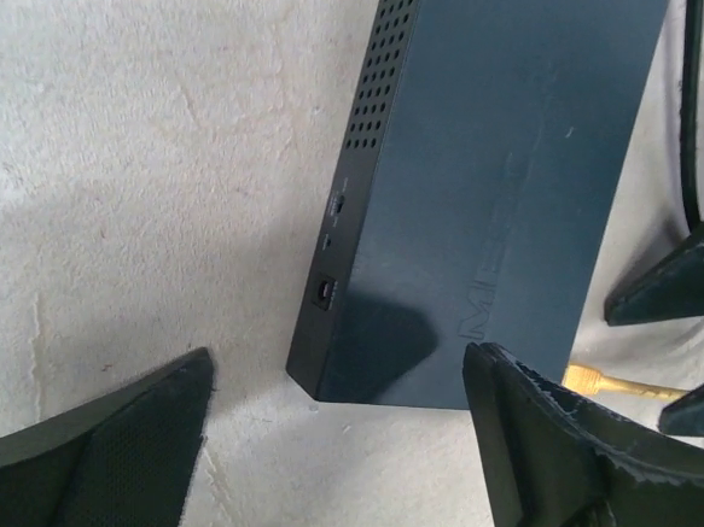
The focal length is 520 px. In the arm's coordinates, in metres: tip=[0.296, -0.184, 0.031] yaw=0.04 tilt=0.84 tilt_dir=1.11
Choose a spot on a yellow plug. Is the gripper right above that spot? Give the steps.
Yellow plug: at (592, 384)
Where the gripper would land: (347, 353)
Offset right in the picture ≈ 0.115 m
Offset up in the picture ≈ -0.031 m
Picture right, in the arm's axes = (cos(yaw), sin(yaw)) = (cos(0.04), sin(0.04)) = (0.999, 0.040)
Picture up, in the arm's axes = (-sin(yaw), cos(yaw)) = (-0.040, 0.999)
Move = offset right × picture right + offset up × picture up = 0.115 × (0.999, 0.040) + (-0.031) × (-0.040, 0.999) = (0.116, -0.026) m
Target = tip + move = (0.296, -0.184) + (0.116, -0.026) = (0.412, -0.210) m
Length of the move = √(0.116² + (-0.026)²) = 0.119 m
Lined up (within 0.02 m)? 0.119 ≥ 0.02, so no
